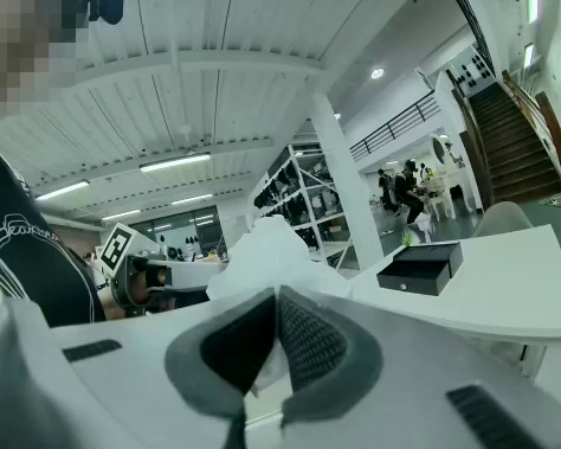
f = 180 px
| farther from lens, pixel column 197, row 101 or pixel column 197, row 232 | pixel column 197, row 232 |
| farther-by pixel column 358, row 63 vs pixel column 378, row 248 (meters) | 2.2 |
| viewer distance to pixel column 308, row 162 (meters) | 2.4 |
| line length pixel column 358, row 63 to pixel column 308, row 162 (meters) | 5.1 |
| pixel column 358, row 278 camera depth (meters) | 0.8 |
